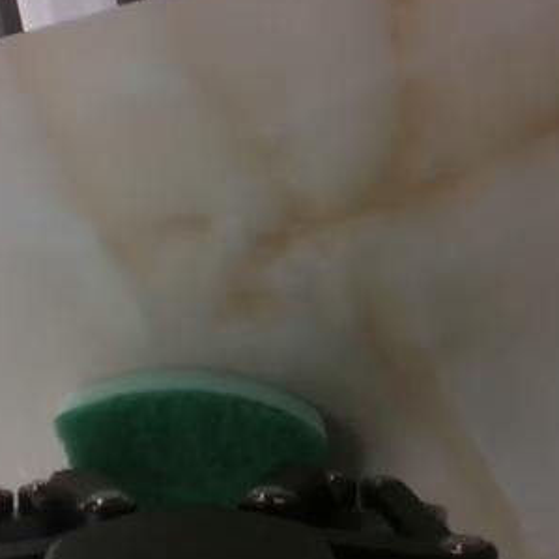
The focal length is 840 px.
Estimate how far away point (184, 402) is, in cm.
21.2
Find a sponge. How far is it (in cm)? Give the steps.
Pixel: (182, 434)
Edges: (60, 440), (326, 440)
Apparent span = 326 - 60 = 266 px
True span ≈ 6.8 cm
Distance = focal length · true span / apparent span = 840 · 6.8 / 266 = 21.5 cm
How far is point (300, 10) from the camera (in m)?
0.261
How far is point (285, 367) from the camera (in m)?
0.268
